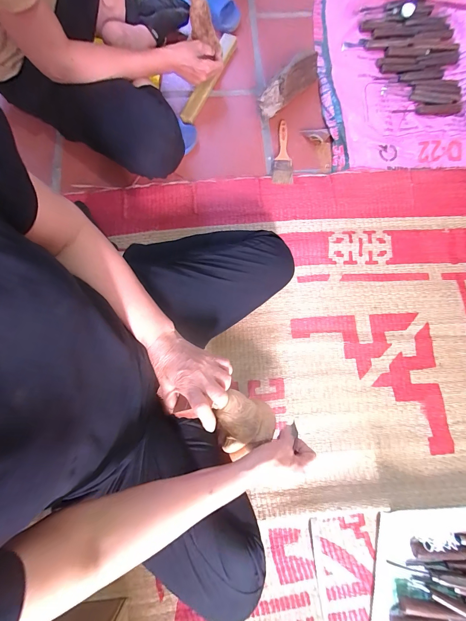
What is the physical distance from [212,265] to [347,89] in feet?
2.05

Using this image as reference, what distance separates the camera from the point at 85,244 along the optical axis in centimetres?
34.0

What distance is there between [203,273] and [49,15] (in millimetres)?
511

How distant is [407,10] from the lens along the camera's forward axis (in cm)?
73.9

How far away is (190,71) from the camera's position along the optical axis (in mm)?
639

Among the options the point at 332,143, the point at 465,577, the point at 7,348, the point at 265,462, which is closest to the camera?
the point at 7,348

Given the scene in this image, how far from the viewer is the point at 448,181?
25.58 inches

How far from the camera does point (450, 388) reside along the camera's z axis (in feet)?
1.89

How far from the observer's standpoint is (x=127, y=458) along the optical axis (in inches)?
16.75

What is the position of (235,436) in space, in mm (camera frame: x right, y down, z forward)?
(5, 206, 457)

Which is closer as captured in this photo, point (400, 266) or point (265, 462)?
point (265, 462)

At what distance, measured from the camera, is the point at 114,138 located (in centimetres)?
55.7

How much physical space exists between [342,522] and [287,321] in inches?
15.51

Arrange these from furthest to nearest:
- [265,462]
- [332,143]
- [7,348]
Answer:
[332,143], [265,462], [7,348]

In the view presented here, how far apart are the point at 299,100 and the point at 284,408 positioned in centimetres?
74.6

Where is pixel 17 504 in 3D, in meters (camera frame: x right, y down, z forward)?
(-0.141, 0.127, 0.183)

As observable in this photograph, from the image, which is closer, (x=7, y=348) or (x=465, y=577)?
(x=7, y=348)

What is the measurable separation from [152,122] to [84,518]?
617 millimetres

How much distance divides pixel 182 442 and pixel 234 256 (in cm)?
33.4

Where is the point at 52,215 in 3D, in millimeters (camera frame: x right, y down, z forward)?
(-194, -102, 300)

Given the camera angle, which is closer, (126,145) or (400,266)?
(126,145)

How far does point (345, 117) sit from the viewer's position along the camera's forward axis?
686mm

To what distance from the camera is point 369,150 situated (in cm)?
67.6
